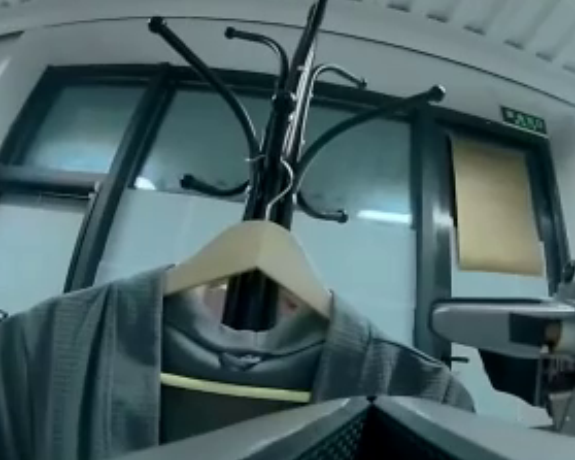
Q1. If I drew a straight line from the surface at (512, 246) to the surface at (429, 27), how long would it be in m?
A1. It's about 1.38 metres.

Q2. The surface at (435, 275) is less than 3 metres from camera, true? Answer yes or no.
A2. Yes.

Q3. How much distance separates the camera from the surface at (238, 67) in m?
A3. Approximately 1.89 metres.

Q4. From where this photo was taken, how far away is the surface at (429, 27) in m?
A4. 1.51 metres or so.

